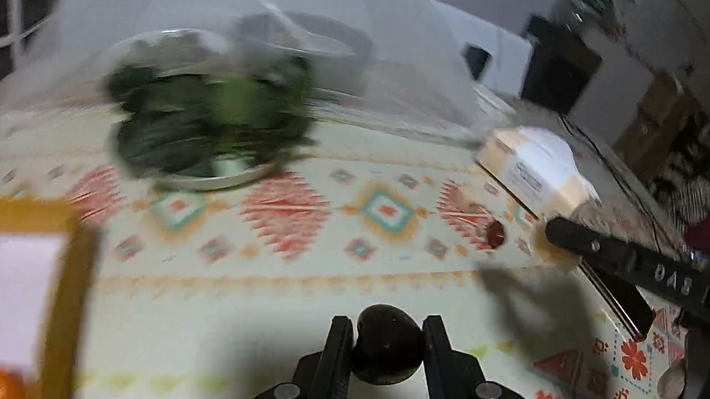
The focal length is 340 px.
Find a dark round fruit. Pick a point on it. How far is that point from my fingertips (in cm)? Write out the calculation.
Where the fingertips would meet: pixel (387, 326), depth ≈ 13.1 cm
Dark round fruit: pixel (389, 350), depth ≈ 10.8 cm
Forward = object depth - fingertip depth = 10.8 - 13.1 = -2.3 cm
Right of the fingertips ≈ 0.1 cm
Down from the fingertips ≈ 0.2 cm
Straight-line distance = √(forward² + right² + down²) = √((-2.3)² + 0.1² + 0.2²) = 2.3 cm
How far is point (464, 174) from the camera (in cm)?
40.4
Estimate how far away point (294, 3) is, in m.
0.38
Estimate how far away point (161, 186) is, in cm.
24.4
